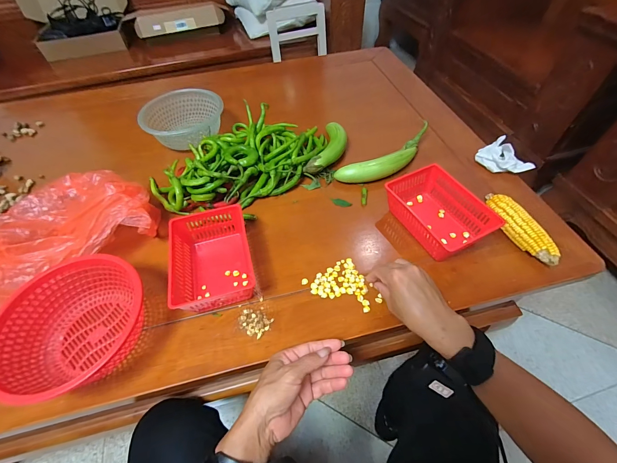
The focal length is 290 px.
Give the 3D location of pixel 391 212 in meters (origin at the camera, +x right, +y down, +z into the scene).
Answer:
(0.149, -0.034, 0.518)

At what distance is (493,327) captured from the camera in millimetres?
640

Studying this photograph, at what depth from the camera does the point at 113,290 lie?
1.427 ft

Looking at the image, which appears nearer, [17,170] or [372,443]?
[17,170]

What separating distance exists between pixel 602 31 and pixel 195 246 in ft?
4.01

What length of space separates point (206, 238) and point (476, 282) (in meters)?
0.44

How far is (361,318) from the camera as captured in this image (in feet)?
1.34

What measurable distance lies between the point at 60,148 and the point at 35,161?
0.06 metres

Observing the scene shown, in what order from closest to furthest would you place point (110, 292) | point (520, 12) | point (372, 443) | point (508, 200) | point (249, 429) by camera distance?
point (249, 429)
point (110, 292)
point (508, 200)
point (372, 443)
point (520, 12)

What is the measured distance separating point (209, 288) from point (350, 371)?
23.7cm

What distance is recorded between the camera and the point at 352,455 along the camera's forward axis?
733mm

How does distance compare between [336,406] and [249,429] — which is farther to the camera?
[336,406]

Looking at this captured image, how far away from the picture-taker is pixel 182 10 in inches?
51.47

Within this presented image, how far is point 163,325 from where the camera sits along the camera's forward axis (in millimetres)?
413

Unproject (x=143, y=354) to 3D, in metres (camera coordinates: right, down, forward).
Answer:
(-0.222, 0.165, 0.387)

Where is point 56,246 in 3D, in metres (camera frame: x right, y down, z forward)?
(-0.410, 0.024, 0.468)

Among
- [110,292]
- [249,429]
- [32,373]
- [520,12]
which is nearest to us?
[249,429]

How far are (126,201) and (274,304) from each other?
0.28 metres

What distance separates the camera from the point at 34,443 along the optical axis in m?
0.49

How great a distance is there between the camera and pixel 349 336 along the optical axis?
1.302 feet

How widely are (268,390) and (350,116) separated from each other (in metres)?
0.64

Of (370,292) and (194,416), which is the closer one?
(370,292)

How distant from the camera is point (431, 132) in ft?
2.13
